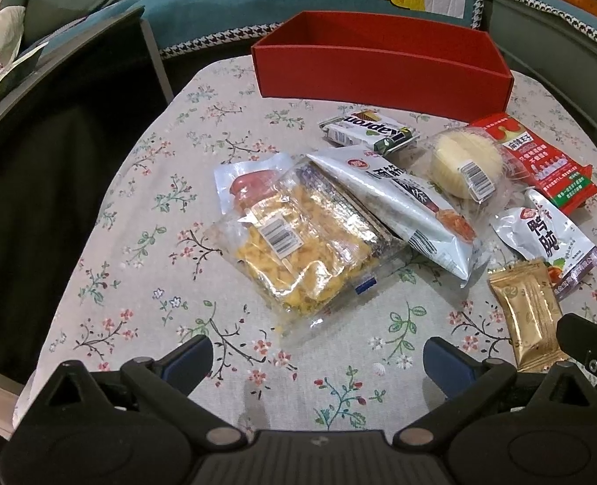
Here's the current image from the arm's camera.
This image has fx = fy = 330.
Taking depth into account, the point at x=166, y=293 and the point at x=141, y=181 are 141 mm apart.
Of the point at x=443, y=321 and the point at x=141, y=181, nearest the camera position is the point at x=443, y=321.
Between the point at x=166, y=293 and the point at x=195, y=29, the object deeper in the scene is the point at x=195, y=29.
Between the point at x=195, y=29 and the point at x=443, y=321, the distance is 649 mm.
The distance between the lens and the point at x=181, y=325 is 208 mm.
